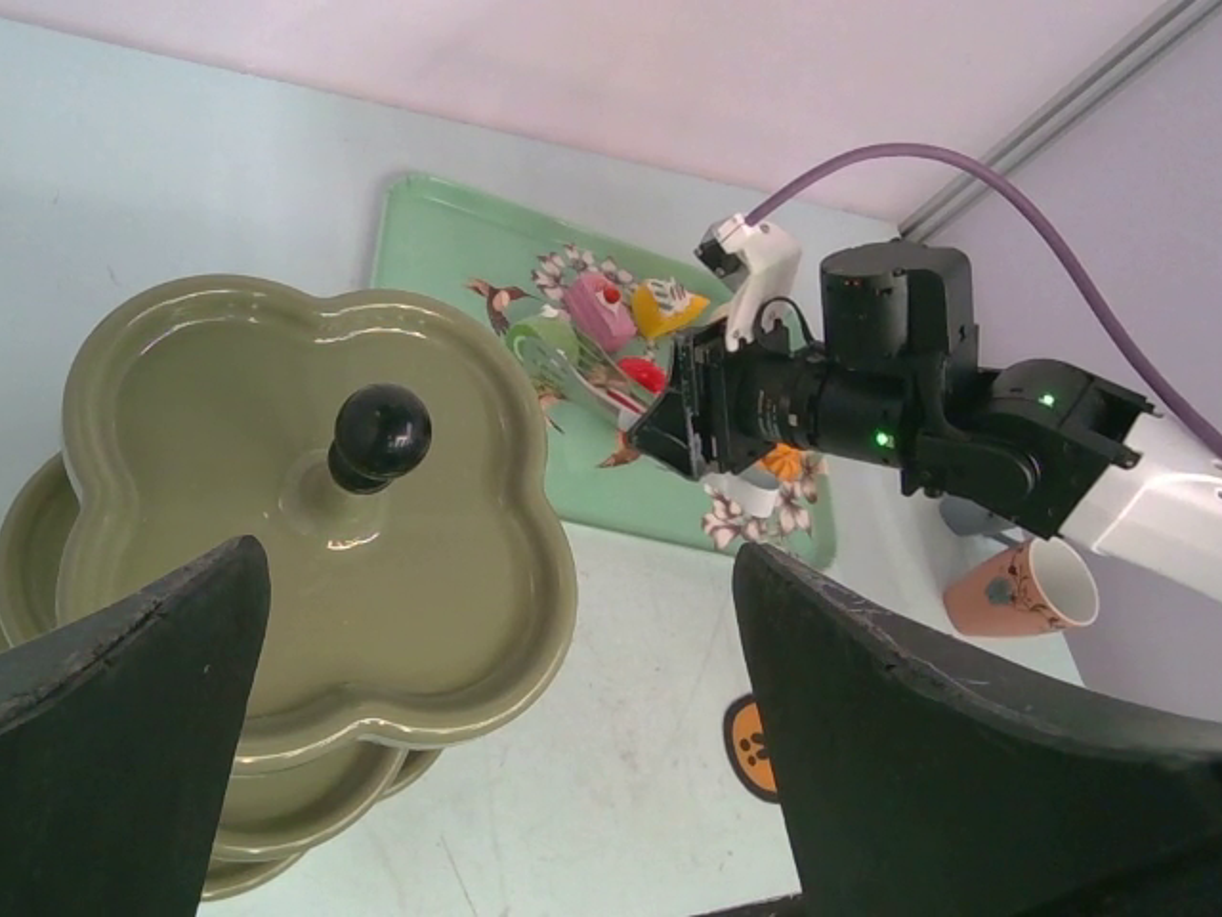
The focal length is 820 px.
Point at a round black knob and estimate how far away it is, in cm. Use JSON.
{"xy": [384, 425], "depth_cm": 24.4}
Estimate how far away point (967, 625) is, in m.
0.77
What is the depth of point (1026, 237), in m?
0.94
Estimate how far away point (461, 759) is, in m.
0.54
